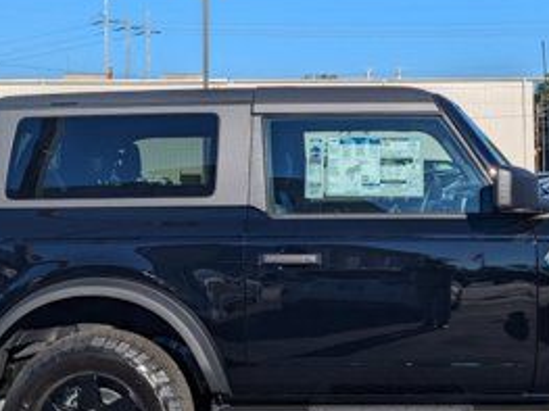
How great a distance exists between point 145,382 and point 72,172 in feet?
3.73

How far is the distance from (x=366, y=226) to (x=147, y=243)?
1.07 metres

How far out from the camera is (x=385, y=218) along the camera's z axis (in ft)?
15.9

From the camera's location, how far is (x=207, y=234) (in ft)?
16.1

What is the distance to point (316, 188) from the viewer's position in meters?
4.99

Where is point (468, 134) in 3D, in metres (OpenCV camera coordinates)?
(0.97, -0.35, 4.91)

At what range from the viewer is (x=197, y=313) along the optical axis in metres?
4.90

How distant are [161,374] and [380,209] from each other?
4.31 ft

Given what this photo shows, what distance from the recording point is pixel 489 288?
4725 millimetres

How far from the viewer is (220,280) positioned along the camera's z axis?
15.9 feet

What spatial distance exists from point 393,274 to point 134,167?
1446mm

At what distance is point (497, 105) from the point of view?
48.8 m

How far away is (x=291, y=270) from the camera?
481 cm

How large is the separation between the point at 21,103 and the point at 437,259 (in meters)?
2.36

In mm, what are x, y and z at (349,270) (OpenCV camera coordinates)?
(359, 305, 4771)

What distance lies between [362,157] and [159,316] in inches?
49.6

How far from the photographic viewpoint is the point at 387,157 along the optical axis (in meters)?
4.99

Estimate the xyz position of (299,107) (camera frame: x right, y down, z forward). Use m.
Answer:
(0.13, -0.50, 5.06)
